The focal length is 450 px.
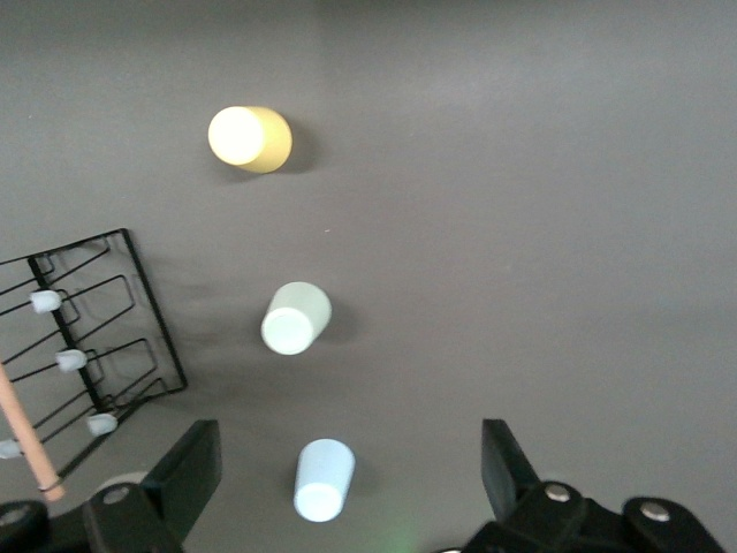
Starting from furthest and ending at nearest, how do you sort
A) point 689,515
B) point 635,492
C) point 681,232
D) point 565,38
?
point 635,492, point 681,232, point 565,38, point 689,515

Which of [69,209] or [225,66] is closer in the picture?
[225,66]

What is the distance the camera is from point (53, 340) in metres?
0.598

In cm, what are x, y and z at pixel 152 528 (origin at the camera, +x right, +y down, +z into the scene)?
(-4.5, 5.2, 9.1)

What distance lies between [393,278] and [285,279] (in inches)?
5.45

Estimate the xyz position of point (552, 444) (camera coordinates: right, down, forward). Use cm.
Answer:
(25.3, 23.2, 62.0)

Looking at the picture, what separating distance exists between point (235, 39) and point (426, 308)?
0.391 metres

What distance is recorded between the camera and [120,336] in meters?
0.595

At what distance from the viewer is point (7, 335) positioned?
23.53 inches

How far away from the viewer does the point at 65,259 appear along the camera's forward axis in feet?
1.874

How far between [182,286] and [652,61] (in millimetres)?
624

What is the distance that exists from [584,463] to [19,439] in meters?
0.679

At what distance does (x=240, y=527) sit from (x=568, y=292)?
0.581m

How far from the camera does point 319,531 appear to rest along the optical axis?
2.177 ft

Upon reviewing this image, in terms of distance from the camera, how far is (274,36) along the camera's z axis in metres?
0.502

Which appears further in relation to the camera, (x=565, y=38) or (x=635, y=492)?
(x=635, y=492)

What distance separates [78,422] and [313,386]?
34.3 centimetres

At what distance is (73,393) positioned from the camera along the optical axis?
616 mm

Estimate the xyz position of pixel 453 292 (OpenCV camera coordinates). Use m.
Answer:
(0.104, 0.018, 0.571)

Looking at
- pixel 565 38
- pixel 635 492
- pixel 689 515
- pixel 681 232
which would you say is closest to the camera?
pixel 689 515

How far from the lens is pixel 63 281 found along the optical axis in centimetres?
57.8

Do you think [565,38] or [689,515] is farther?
[565,38]

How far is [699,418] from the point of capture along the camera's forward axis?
60.7 cm
